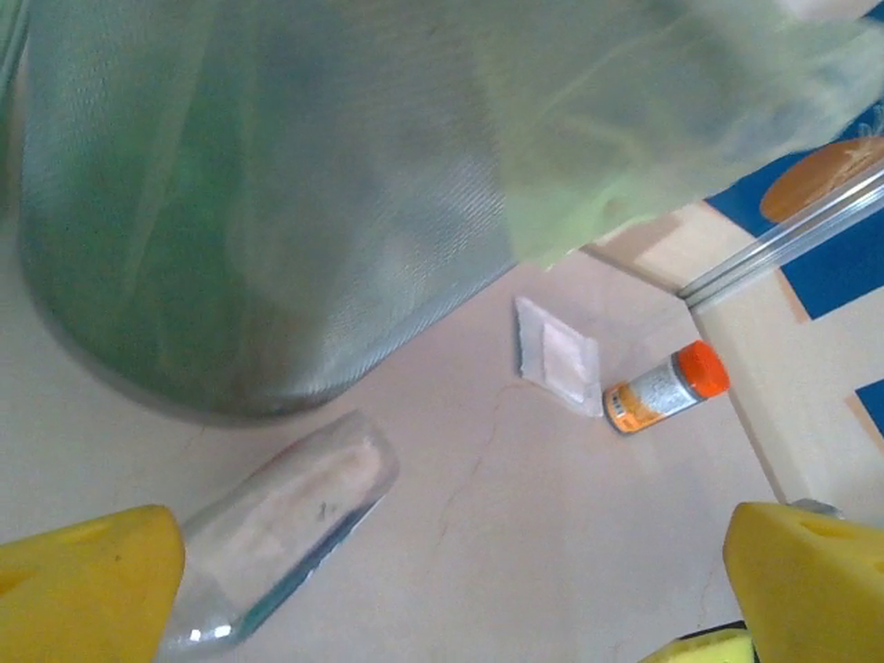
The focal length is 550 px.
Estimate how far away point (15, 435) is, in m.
0.237
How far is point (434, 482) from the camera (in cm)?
36.6
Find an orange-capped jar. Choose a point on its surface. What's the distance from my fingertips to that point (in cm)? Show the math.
Where the fingertips would meet: at (451, 532), depth ~ 9.4 cm
Orange-capped jar: at (692, 376), depth ~ 48.0 cm
Forward = object depth - fingertip depth = 48.0 - 9.4 = 38.6 cm
Right of the fingertips ~ 22.0 cm
Down from the fingertips ~ 0.6 cm
Total distance = sqrt(forward**2 + right**2 + down**2) = sqrt(38.6**2 + 22.0**2 + 0.6**2) = 44.4 cm
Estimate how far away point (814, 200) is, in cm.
76.1
